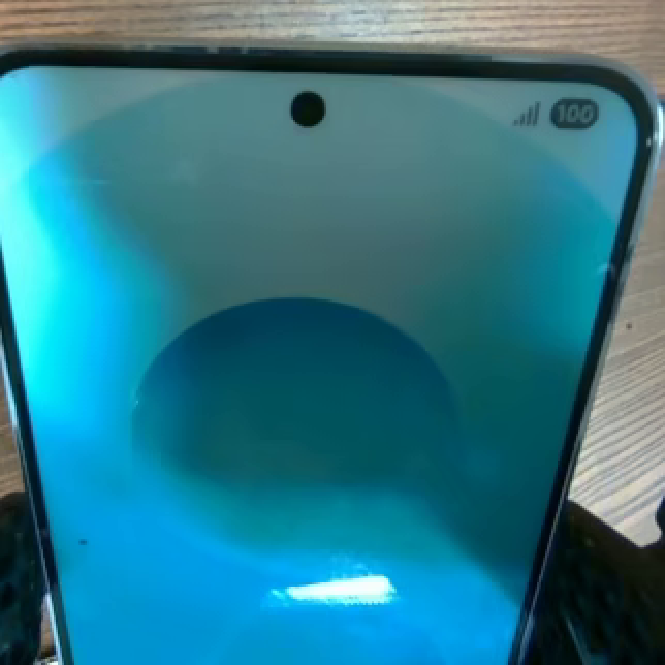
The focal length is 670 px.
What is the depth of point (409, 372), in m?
0.08
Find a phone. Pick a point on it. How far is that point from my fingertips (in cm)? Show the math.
Where the fingertips would meet: pixel (287, 532), depth ≈ 9.5 cm
Phone: pixel (308, 234), depth ≈ 7.4 cm
Forward = object depth − fingertip depth = 7.4 − 9.5 = -2.1 cm
Right of the fingertips ≈ 0.3 cm
Down from the fingertips ≈ -4.0 cm
Straight-line distance = √(forward² + right² + down²) = √((-2.1)² + 0.3² + (-4.0)²) = 4.5 cm
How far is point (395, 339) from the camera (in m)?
0.08
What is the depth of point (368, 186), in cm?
7.2
